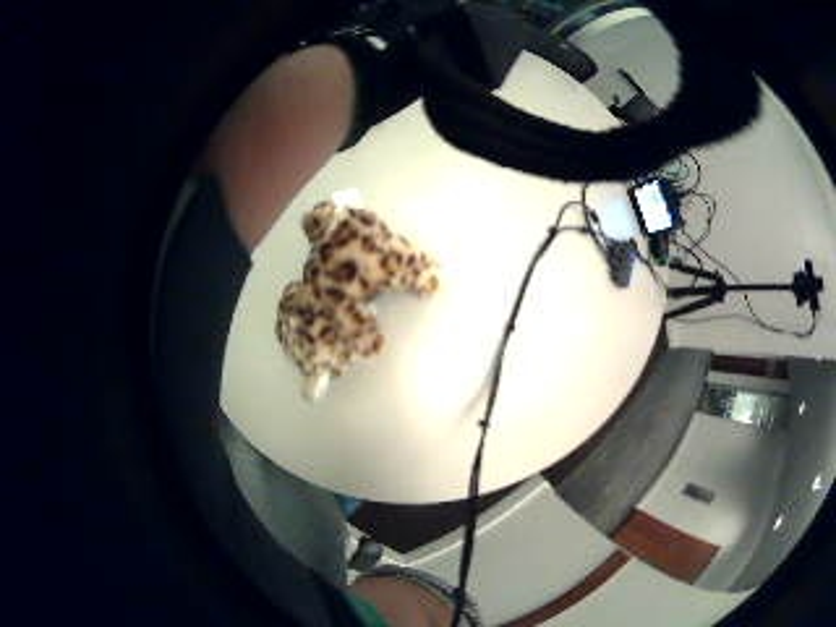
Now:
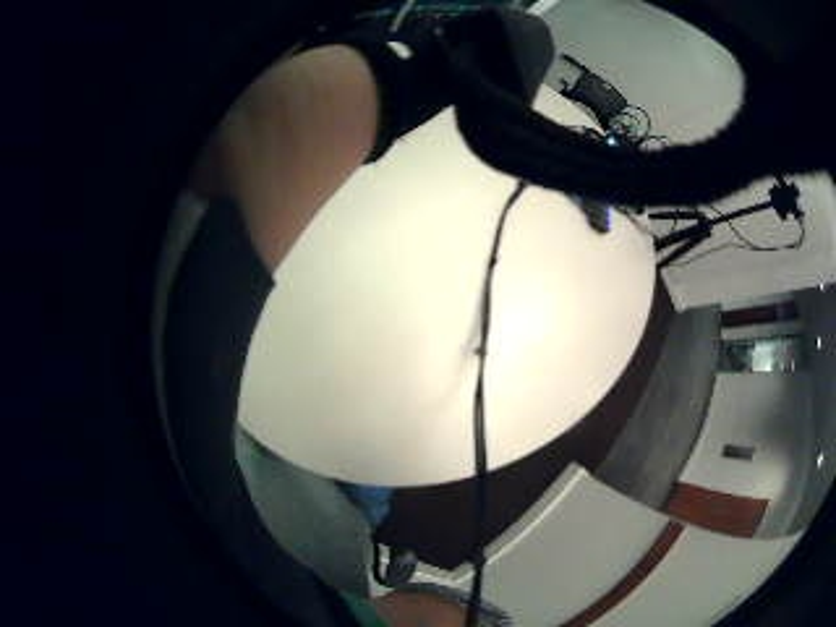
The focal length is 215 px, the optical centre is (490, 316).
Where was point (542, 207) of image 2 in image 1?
[567, 256]
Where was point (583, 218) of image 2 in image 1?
[606, 269]
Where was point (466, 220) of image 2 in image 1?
[488, 268]
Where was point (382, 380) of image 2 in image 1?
[382, 426]
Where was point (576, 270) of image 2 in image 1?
[586, 330]
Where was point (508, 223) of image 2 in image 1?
[533, 280]
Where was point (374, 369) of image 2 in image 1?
[375, 416]
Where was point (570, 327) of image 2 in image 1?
[567, 388]
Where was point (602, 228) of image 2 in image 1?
[622, 282]
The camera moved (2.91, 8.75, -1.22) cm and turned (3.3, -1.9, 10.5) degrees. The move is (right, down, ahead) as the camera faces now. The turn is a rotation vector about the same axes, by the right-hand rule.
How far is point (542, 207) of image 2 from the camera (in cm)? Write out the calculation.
Match in image 1: (567, 256)
Lens distortion: too large to triangulate
Depth by eye ≈ 33.1 cm
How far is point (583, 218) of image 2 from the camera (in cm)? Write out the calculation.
Match in image 1: (606, 269)
Lens distortion: too large to triangulate
Depth by eye ≈ 36.7 cm
